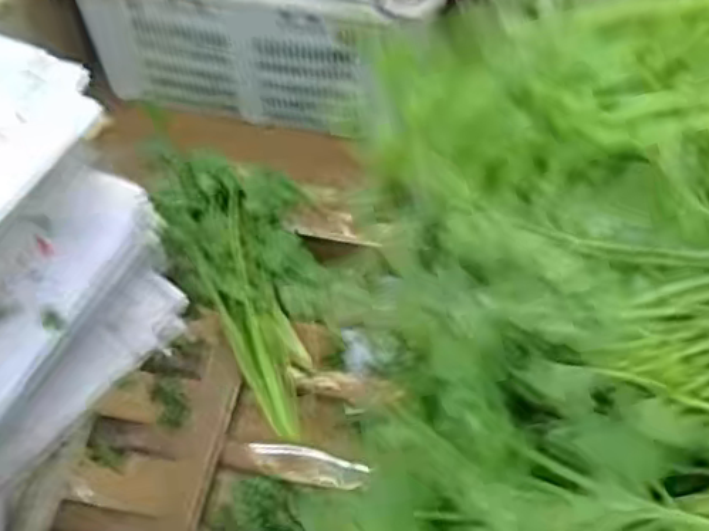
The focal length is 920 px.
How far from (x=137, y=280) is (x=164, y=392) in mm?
111

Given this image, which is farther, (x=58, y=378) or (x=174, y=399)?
(x=174, y=399)

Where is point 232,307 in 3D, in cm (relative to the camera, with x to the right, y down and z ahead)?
(-8.1, 2.8, 61.2)

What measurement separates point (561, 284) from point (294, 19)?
4.786 ft

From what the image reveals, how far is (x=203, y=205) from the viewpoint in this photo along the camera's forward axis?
0.651 metres

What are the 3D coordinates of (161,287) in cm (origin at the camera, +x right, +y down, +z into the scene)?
(-12.1, 1.4, 58.0)

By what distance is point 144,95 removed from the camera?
186.1cm

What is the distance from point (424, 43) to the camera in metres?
1.626

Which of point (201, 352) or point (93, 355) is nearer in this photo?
point (93, 355)

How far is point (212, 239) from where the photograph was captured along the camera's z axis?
0.631 metres

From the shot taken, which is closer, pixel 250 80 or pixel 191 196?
pixel 191 196

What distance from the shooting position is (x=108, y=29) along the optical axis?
68.03 inches

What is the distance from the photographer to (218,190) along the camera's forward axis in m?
0.673

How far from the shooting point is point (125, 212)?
1.766 feet

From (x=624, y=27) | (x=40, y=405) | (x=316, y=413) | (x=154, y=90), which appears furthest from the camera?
(x=154, y=90)

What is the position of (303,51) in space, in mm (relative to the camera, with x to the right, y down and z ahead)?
(-93, -391, 1682)

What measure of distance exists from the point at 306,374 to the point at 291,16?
1.146 metres

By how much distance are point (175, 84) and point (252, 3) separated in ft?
0.940

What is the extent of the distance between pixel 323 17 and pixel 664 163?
1420mm

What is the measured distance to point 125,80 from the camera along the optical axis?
1.828 m

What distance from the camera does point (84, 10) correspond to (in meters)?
1.716

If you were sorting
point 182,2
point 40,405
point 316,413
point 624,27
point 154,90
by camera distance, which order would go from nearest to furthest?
point 624,27 → point 40,405 → point 316,413 → point 182,2 → point 154,90

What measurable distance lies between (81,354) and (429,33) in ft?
4.059
